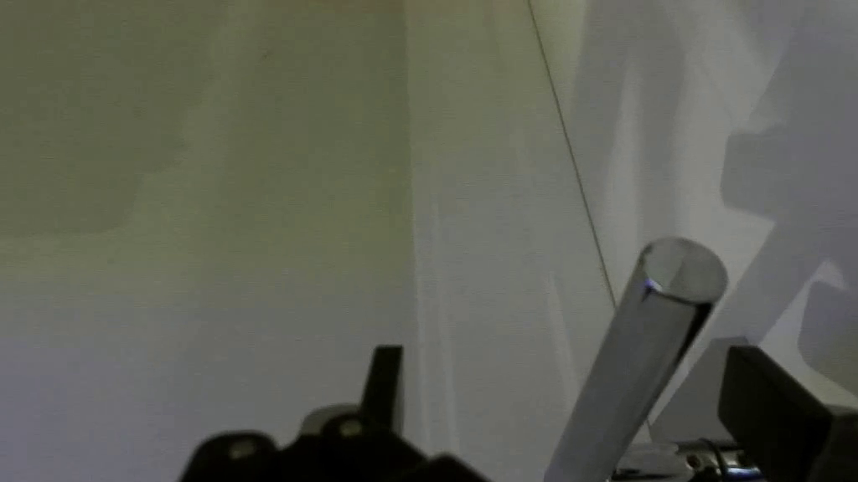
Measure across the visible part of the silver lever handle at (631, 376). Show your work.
Real size ≈ 1.6 cm
Opposite edges: (597, 356), (659, 394)
Size in pixels = sqrt((659 - 597)^2 + (394 - 356)^2) = 73 px
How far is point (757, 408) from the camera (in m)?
0.142
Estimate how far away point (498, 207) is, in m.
0.370
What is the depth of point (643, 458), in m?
0.200
